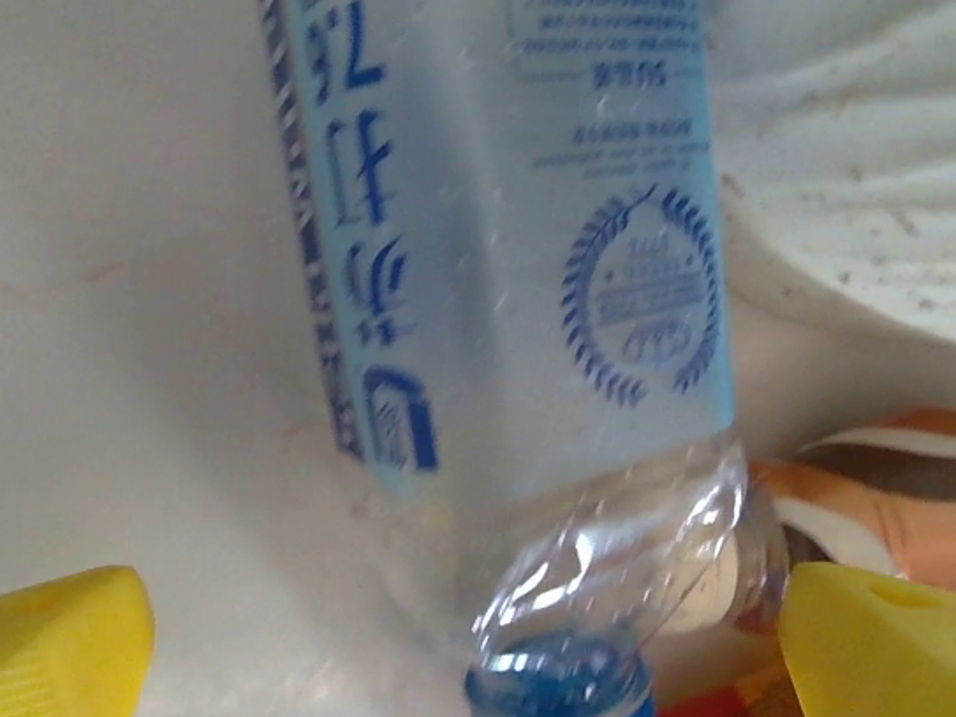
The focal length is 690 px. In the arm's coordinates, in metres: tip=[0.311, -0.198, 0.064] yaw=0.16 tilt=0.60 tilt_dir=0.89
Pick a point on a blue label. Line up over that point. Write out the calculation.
Blue label: pixel (506, 258)
Spot straight below the gripper: (465, 602)
Error right in the picture ≈ 0.000 m
Error up in the picture ≈ 0.046 m
Picture right, in the arm's axes = (cos(yaw), sin(yaw)) = (cos(0.16), sin(0.16)) = (0.987, 0.159)
Picture up, in the arm's axes = (-sin(yaw), cos(yaw)) = (-0.159, 0.987)
Move = error right × picture right + error up × picture up = 0.000 × (0.987, 0.159) + 0.046 × (-0.159, 0.987) = (-0.007, 0.045) m
Goal = tip + move = (0.311, -0.198) + (-0.007, 0.045) = (0.304, -0.153) m
Length of the move = √((-0.007)² + 0.045²) = 0.046 m
Already lined up (within 0.02 m)? 0.046 ≥ 0.02, so no
